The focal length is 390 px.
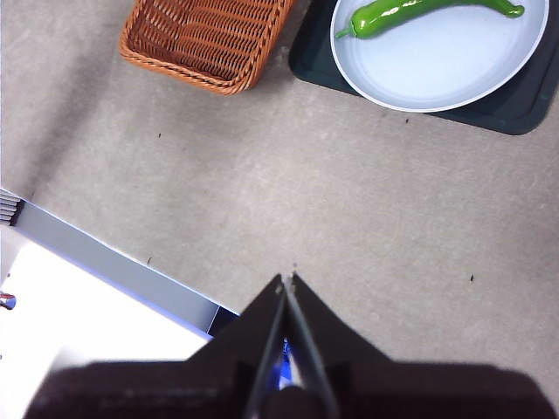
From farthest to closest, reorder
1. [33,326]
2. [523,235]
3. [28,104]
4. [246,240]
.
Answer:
[28,104], [33,326], [246,240], [523,235]

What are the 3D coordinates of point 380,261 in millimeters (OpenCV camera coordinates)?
(91, 52, 383)

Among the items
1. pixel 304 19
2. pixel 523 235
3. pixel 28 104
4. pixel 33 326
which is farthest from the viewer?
pixel 28 104

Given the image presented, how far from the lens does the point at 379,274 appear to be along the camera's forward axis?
15.00 inches

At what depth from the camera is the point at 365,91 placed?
400 mm

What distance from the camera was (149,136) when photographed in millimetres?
502

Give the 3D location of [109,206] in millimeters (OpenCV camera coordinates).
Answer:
(-223, -2, 499)

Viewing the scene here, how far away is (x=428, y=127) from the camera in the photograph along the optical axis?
1.302ft

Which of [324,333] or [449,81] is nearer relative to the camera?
[324,333]

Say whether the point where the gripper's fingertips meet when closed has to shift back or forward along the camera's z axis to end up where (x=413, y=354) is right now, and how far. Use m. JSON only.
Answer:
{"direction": "forward", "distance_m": 0.234}

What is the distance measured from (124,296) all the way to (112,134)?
0.697 ft

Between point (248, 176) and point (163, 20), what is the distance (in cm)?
22.9

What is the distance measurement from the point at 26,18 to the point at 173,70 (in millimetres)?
392

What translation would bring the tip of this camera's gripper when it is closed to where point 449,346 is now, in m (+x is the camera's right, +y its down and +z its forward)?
(0.143, 0.093, 0.227)

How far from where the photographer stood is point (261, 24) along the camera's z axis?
0.468 m

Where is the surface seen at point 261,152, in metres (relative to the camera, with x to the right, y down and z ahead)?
(-0.028, -0.064, 0.448)

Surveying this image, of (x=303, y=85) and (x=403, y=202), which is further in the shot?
(x=303, y=85)

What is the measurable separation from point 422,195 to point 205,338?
0.911 ft

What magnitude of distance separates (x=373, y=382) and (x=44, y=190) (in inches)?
23.51

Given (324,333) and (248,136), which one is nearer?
(324,333)

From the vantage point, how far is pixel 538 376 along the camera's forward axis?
0.325 meters

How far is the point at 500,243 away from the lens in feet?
1.163

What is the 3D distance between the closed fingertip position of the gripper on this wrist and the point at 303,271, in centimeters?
28.4

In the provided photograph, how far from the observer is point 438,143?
39.0 cm

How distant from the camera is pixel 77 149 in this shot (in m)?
0.537

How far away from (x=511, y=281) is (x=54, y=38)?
0.683 meters

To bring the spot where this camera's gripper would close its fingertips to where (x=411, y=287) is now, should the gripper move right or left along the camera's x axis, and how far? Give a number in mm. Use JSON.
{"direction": "right", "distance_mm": 116}
